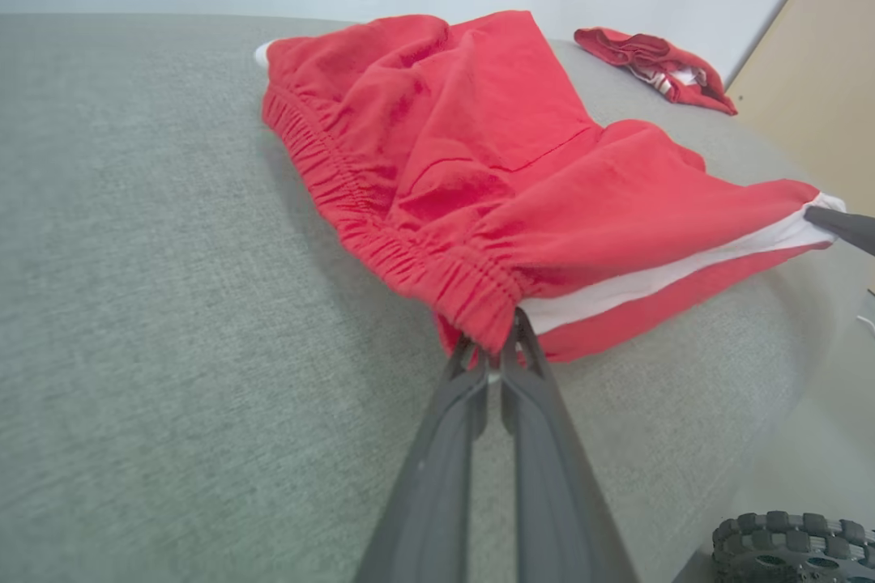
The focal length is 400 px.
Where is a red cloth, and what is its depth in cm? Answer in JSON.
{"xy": [638, 51], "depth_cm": 46.6}
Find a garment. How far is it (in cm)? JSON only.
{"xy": [447, 140], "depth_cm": 20.2}
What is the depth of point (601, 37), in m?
0.495
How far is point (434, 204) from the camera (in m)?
0.175
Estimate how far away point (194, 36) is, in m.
0.250
